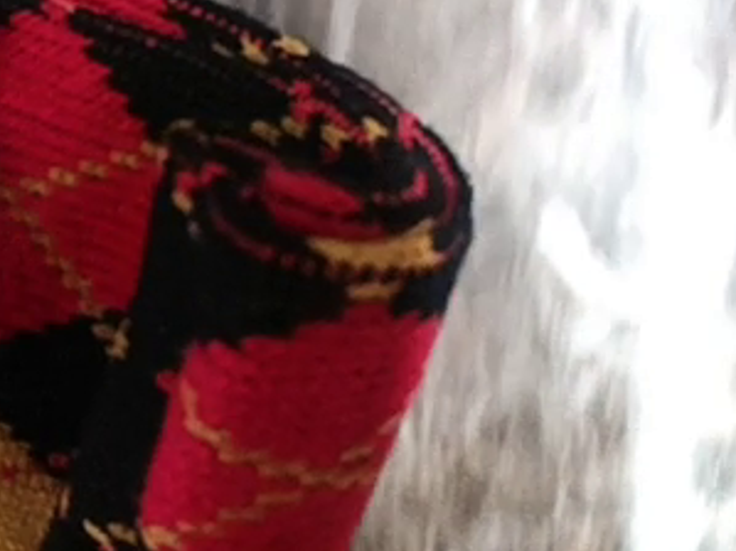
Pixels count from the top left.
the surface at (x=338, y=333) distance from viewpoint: 2.4 inches
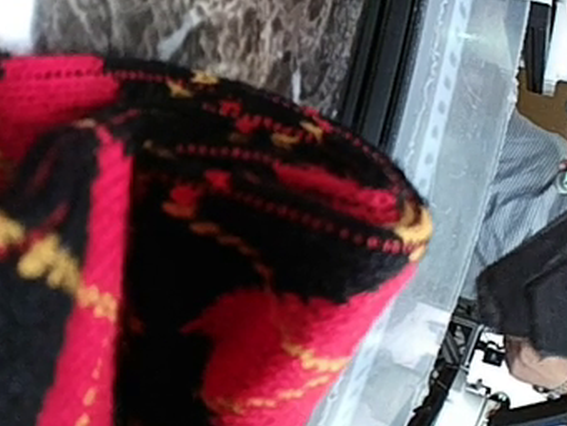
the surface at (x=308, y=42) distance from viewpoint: 4.5 inches
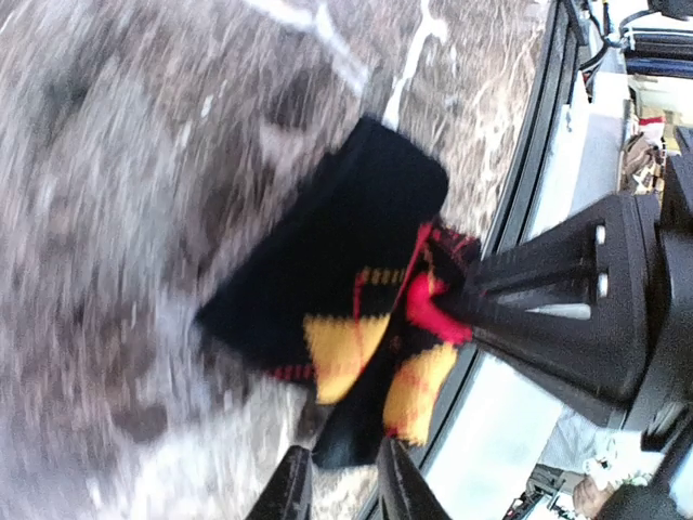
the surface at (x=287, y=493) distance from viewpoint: 2.5 inches
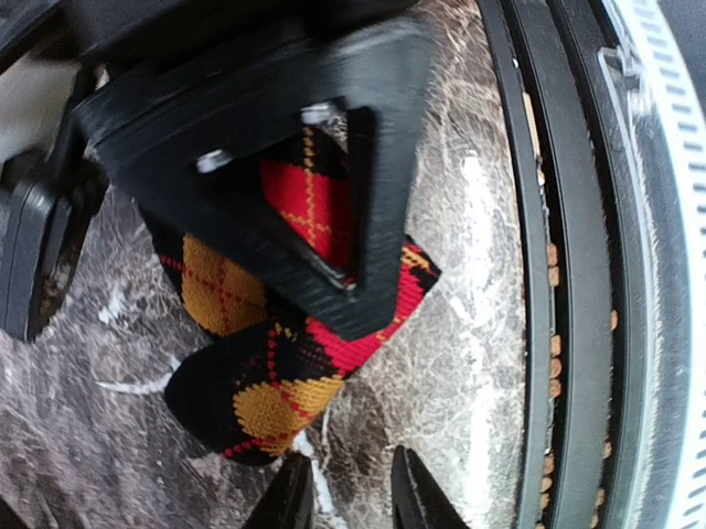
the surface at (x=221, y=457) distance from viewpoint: 5.3 inches
